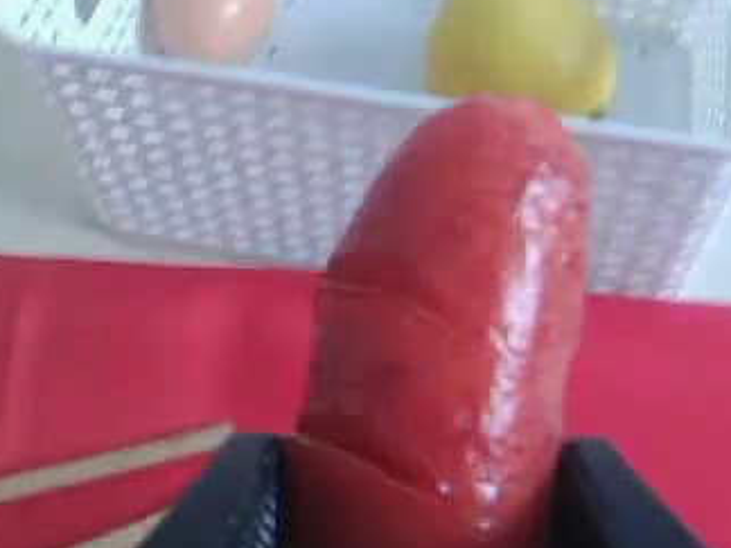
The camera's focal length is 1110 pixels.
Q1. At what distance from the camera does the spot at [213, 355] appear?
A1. The camera is separated from the spot at [213, 355] by 33.0 cm.

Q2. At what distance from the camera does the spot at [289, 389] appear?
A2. The camera is separated from the spot at [289, 389] by 32.5 cm.

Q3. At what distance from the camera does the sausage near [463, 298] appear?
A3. The camera is separated from the sausage near [463, 298] by 9.9 cm.

